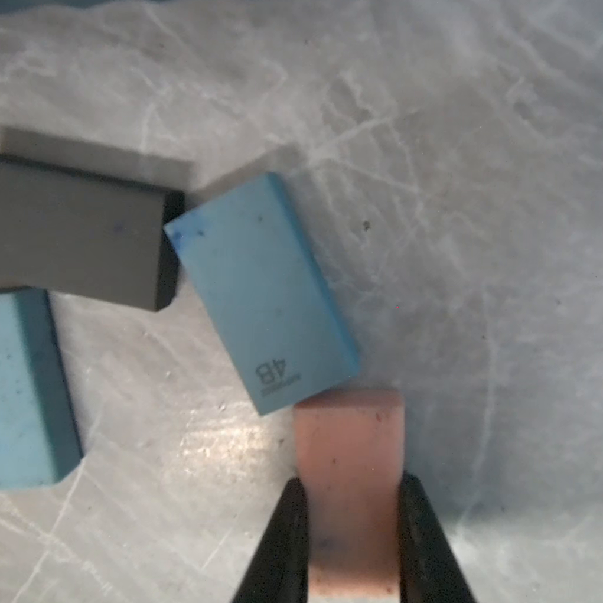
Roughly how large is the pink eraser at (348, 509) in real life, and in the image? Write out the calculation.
Physical span ~ 4.5 cm
Opposite edges: (348, 390), (348, 595)
Span in pixels = 595 - 390 = 205 px
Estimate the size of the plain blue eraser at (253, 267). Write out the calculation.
Physical span ~ 4.3 cm
Opposite edges: (219, 197), (315, 393)
Span in pixels = sqrt((315 - 219)**2 + (393 - 197)**2) = 218 px
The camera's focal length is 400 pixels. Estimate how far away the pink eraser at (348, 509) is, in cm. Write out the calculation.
Depth = focal length * physical span / span in pixels = 400 * 4.5 / 205 = 8.8 cm
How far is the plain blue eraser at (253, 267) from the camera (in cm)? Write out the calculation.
Depth = focal length * physical span / span in pixels = 400 * 4.3 / 218 = 7.9 cm
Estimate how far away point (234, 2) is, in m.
0.083
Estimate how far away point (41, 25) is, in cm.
8.6
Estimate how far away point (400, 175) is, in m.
0.088
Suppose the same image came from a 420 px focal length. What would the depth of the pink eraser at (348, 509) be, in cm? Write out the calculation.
Depth = focal length * physical span / span in pixels = 420 * 4.5 / 205 = 9.2 cm
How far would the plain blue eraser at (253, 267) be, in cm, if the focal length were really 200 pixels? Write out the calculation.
Depth = focal length * physical span / span in pixels = 200 * 4.3 / 218 = 3.9 cm
